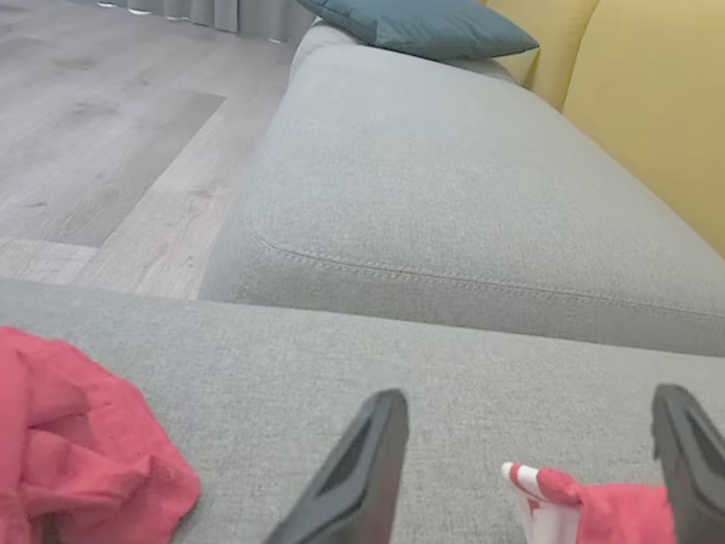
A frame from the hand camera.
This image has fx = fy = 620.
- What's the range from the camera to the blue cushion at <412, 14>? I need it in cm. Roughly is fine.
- 156cm
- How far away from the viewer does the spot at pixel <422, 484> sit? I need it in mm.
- 237mm
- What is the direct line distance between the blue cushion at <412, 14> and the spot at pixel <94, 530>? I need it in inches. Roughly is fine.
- 60in
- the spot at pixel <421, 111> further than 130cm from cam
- no
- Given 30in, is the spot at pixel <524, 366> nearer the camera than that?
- yes
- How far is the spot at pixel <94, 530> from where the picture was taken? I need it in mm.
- 198mm
